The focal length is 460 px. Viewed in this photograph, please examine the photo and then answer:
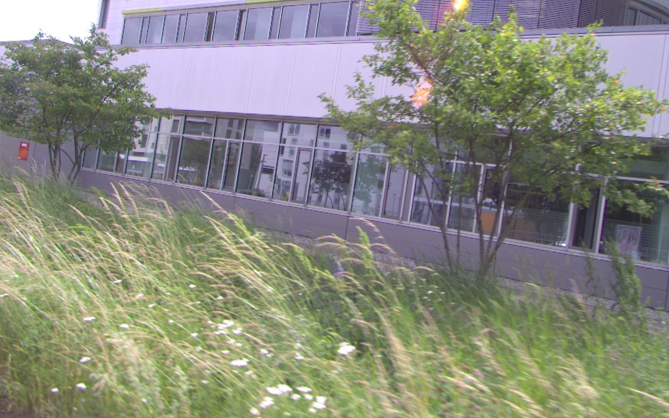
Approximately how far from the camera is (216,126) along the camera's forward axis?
54.8ft

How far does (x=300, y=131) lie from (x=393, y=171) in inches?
429

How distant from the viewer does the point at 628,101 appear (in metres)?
4.32

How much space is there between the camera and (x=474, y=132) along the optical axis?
5.31 m

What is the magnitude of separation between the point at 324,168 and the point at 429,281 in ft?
41.9

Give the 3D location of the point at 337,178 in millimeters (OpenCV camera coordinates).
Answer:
(152, -1367, 21546)

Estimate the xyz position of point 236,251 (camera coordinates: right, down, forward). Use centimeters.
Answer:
(-126, 54, 602)

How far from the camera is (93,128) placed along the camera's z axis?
32.3ft

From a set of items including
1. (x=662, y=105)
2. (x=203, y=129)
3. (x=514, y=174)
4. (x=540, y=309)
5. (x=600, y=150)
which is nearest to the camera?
(x=662, y=105)

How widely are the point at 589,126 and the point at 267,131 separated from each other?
13.1 metres

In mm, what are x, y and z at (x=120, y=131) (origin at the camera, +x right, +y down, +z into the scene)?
(-4488, -1577, 9837)

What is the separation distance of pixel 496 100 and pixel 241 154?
12.2m

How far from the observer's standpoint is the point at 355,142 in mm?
6102

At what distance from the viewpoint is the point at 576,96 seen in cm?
409

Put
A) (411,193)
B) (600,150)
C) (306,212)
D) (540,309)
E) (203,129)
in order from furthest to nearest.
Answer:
(203,129) > (306,212) > (411,193) > (540,309) > (600,150)

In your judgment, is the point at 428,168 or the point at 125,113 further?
the point at 125,113

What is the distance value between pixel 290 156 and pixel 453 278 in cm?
1135

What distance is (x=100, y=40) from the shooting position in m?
9.43

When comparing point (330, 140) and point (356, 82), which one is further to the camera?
point (330, 140)

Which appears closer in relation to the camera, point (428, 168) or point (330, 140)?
point (428, 168)

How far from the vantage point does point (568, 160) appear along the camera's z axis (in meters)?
4.39

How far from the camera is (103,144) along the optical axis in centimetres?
995

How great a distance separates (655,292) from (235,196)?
1239 cm
